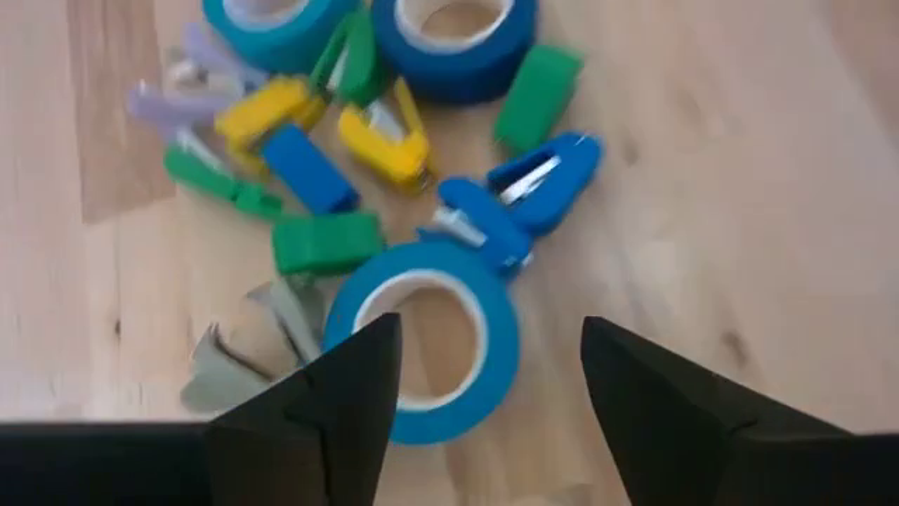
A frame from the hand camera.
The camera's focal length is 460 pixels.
Which half of the photo could you skip when looking for the blue blocky stapler, right or left? Return JSON. Answer: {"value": "right"}
If y counts upward from the bottom of the image, does max(y of the yellow staple remover at (386,141), y of the blue tape roll) equal the y of the yellow staple remover at (386,141)? Return JSON. Answer: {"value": "yes"}
With y measured upward from the image's bottom edge, which of the blue blocky stapler or the blue tape roll comes first when sorting by y ascending? Return JSON. Answer: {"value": "the blue tape roll"}
After spinning the image a half circle, would the blue blocky stapler lie right or left of centre? Return JSON. Answer: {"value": "right"}
